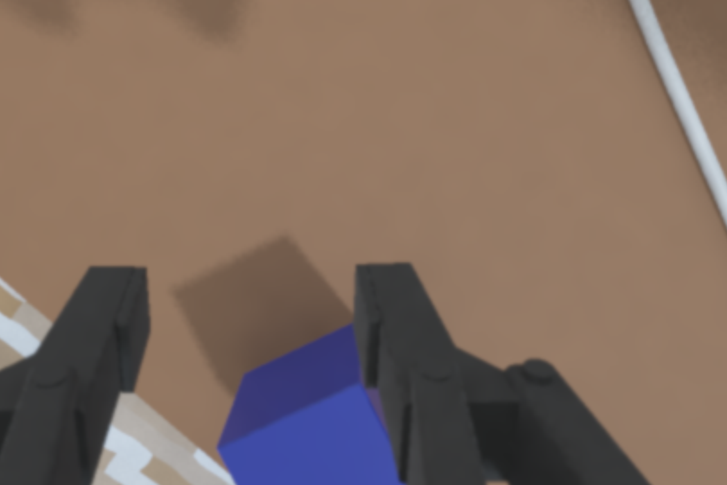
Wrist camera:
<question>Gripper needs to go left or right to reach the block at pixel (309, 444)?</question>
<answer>Right.</answer>
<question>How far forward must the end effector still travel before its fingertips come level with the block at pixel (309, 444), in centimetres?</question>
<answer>4.1 centimetres.</answer>
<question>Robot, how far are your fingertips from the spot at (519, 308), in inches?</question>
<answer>5.7 inches.</answer>
